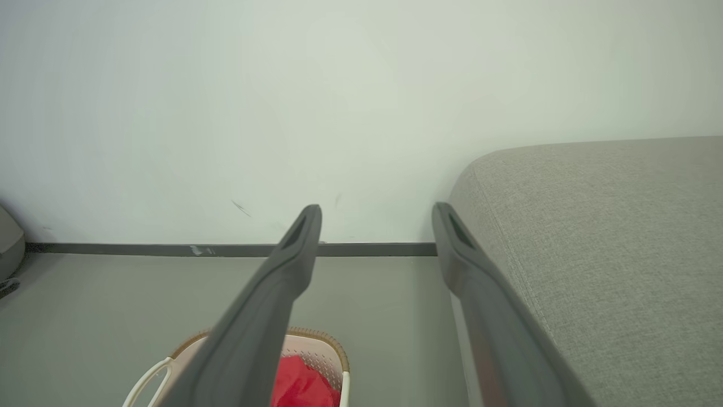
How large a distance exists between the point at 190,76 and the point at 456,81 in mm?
484

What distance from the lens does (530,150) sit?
1.416 ft

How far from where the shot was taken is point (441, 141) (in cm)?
52.9

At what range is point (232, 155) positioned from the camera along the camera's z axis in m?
0.602

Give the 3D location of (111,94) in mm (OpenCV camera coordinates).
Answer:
(-515, -215, 549)

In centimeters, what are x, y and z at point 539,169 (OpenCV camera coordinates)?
(23.4, -3.9, 36.7)

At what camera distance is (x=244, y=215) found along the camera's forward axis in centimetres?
70.2

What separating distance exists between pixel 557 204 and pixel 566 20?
0.975 feet

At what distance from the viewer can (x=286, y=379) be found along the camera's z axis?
406 mm

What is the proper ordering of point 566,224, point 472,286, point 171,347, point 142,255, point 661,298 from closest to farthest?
point 472,286 → point 661,298 → point 566,224 → point 171,347 → point 142,255

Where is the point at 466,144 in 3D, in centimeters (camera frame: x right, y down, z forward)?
(19.6, -10.3, 52.9)

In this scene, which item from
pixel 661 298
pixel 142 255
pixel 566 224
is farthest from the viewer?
pixel 142 255

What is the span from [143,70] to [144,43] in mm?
51

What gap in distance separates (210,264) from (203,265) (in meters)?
0.023

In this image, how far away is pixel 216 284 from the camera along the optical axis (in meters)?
0.715

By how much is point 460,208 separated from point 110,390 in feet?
2.441

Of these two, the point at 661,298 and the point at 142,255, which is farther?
the point at 142,255

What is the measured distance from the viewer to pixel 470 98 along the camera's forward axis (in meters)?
0.479

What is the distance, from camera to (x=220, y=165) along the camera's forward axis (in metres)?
0.622

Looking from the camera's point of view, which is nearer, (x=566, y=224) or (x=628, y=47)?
(x=566, y=224)

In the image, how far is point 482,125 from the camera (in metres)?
0.503

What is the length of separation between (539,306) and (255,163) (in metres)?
0.563

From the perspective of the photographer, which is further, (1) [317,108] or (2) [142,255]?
(2) [142,255]
